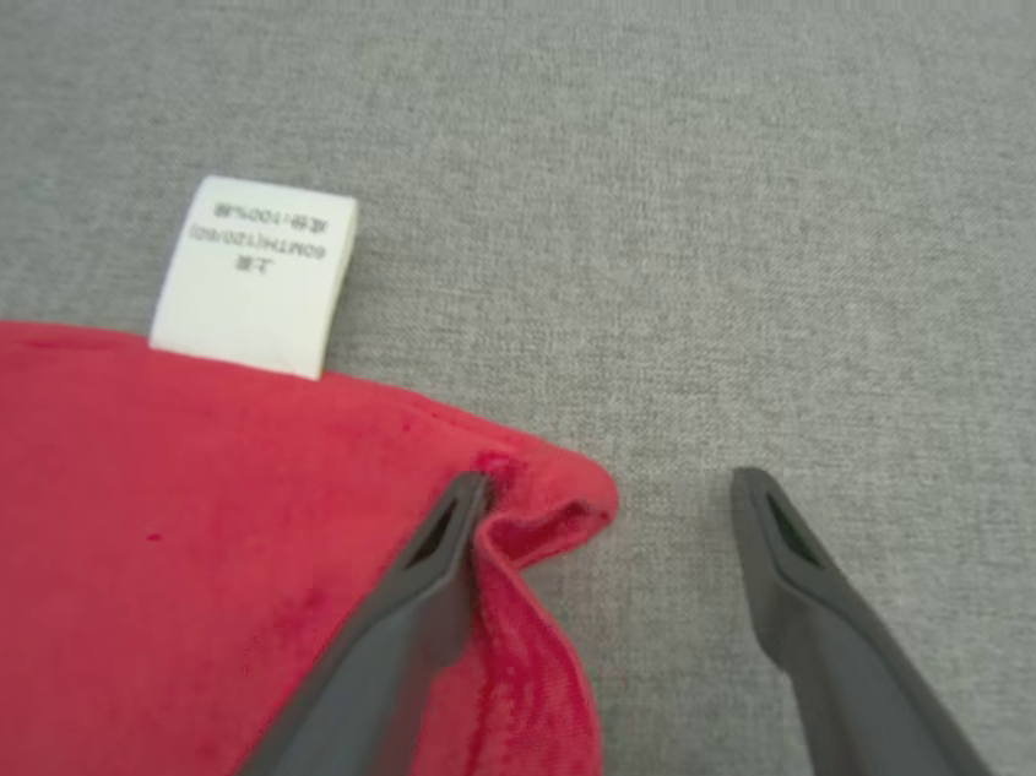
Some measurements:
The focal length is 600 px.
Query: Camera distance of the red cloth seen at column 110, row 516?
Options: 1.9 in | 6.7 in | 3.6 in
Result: 3.6 in
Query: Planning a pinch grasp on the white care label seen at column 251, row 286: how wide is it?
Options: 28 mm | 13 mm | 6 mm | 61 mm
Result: 28 mm
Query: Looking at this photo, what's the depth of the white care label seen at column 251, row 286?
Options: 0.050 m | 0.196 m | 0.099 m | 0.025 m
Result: 0.099 m
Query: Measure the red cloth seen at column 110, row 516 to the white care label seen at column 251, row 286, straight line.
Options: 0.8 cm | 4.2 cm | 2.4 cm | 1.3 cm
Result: 4.2 cm
